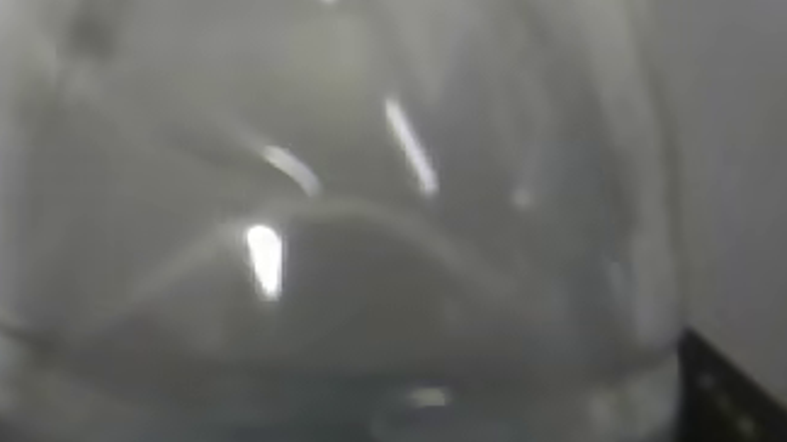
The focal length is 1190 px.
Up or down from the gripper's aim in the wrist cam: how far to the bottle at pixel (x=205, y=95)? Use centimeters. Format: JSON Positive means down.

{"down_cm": -2.7}

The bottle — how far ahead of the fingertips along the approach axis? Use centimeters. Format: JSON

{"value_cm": 1.9}

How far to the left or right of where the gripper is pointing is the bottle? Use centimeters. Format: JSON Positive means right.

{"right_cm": -1.2}

